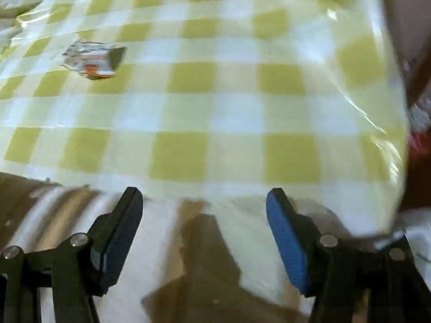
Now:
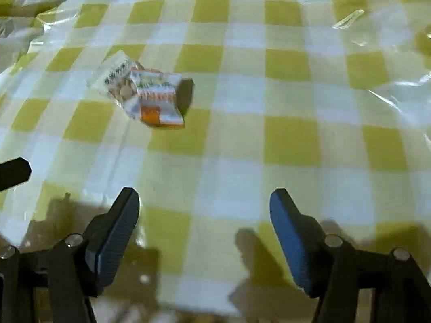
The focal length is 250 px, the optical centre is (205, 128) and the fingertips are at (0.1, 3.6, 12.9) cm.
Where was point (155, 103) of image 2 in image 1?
[94, 62]
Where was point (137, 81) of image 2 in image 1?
[82, 49]
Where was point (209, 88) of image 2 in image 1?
[138, 50]
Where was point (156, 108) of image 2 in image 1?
[94, 66]
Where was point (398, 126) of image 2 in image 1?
[298, 62]
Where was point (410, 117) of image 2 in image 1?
[309, 52]
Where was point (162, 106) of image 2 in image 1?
[98, 64]
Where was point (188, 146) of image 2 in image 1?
[115, 88]
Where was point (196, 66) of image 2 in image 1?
[132, 37]
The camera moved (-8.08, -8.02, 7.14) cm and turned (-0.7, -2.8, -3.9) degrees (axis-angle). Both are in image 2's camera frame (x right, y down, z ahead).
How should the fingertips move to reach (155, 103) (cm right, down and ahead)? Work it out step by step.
In image 1: (94, 62)
Lens distortion: too large to triangulate
Estimated depth ≈ 24.7 cm
Right of the camera = (x - centre x) × depth / focal length = (155 - 205) × 24.7 / 250 = -4.9 cm
Down from the camera = (y - centre y) × depth / focal length = (103 - 128) × 24.7 / 250 = -2.5 cm
Offset = (right, down, depth) - fingertips = (-4.9, -2.5, 24.7) - (0.1, 3.6, 12.9) = (-5.0, -6.1, 11.8) cm
If I closed now, would that point be between the fingertips? no
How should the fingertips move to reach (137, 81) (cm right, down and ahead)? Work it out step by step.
In image 1: (82, 49)
Lens distortion: too large to triangulate
Estimated depth ≈ 25.5 cm
Right of the camera ≈ -7.1 cm
Down from the camera ≈ -5.0 cm
Offset = (right, down, depth) - fingertips = (-7.1, -5.0, 25.5) - (0.1, 3.6, 12.9) = (-7.2, -8.6, 12.6) cm
If I closed now, would that point be between the fingertips? no
